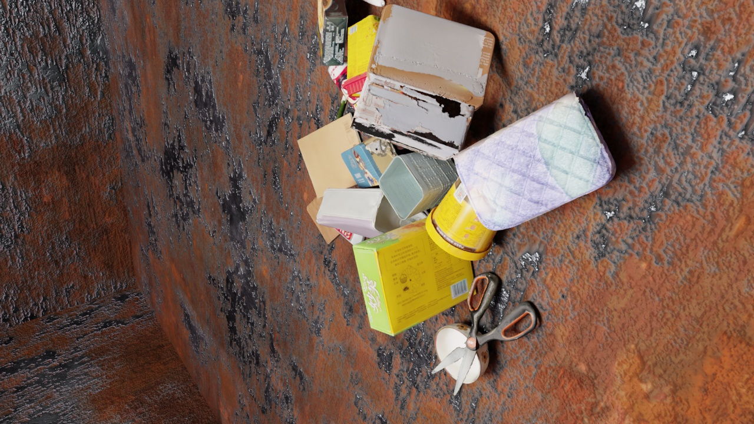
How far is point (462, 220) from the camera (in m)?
0.83
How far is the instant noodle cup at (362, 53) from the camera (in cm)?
96.9
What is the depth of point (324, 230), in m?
1.33
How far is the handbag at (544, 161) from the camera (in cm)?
74.9
